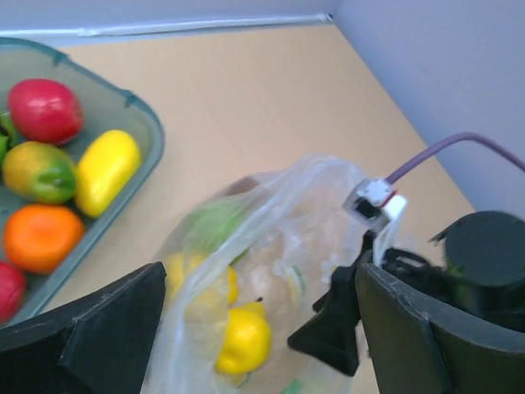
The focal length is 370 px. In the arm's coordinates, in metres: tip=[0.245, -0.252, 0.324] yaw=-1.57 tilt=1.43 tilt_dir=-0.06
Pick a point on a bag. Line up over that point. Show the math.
Bag: at (281, 235)
Where the gripper would land: (190, 360)
Error right in the image ~ 0.128 m
Error up in the image ~ 0.204 m
Image right, in the arm's axes = (cos(yaw), sin(yaw)) = (cos(-1.57), sin(-1.57)) = (0.001, -1.000)
Image up, in the arm's axes = (-sin(yaw), cos(yaw)) = (1.000, 0.001)
Move = error right * image right + error up * image up = 0.128 * (0.001, -1.000) + 0.204 * (1.000, 0.001) = (0.204, -0.128) m
Goal = tip + move = (0.245, -0.252) + (0.204, -0.128) = (0.449, -0.380) m
Distance to move = sqrt(0.204**2 + (-0.128)**2) = 0.241 m
Lined up before moving (within 0.02 m)? 0.241 >= 0.02, so no
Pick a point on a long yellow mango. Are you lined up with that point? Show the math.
Long yellow mango: at (106, 170)
Where the gripper would land: (190, 360)
Error right in the image ~ -0.113 m
Error up in the image ~ 0.218 m
Image right, in the arm's axes = (cos(yaw), sin(yaw)) = (cos(-1.57), sin(-1.57)) = (0.001, -1.000)
Image up, in the arm's axes = (-sin(yaw), cos(yaw)) = (1.000, 0.001)
Move = error right * image right + error up * image up = -0.113 * (0.001, -1.000) + 0.218 * (1.000, 0.001) = (0.218, 0.113) m
Goal = tip + move = (0.245, -0.252) + (0.218, 0.113) = (0.463, -0.139) m
Distance to move = sqrt(0.218**2 + 0.113**2) = 0.246 m
Lined up (within 0.02 m)? 0.246 >= 0.02, so no
